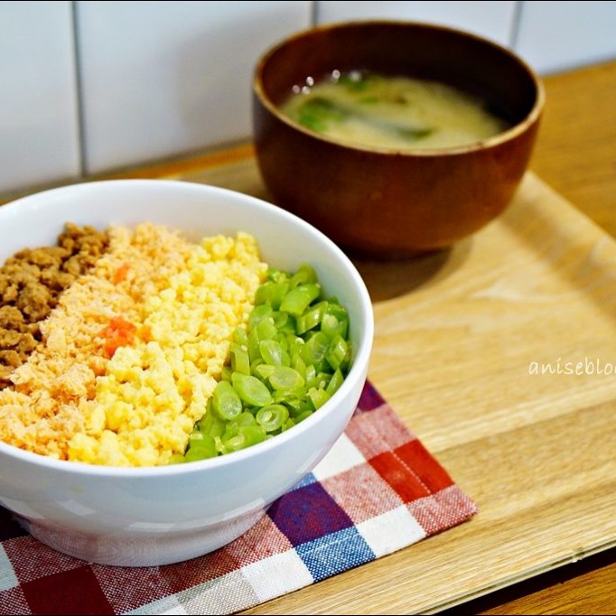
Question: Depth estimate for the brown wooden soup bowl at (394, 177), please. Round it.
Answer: Roughly 24 inches from the viewpoint.

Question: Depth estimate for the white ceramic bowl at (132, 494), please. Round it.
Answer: Roughly 19 inches from the viewpoint.

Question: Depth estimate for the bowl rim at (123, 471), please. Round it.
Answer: Roughly 19 inches from the viewpoint.

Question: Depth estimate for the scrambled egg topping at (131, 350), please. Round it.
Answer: Roughly 21 inches from the viewpoint.

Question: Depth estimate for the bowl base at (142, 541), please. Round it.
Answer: Roughly 20 inches from the viewpoint.

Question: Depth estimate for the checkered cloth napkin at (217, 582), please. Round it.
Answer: Roughly 21 inches from the viewpoint.

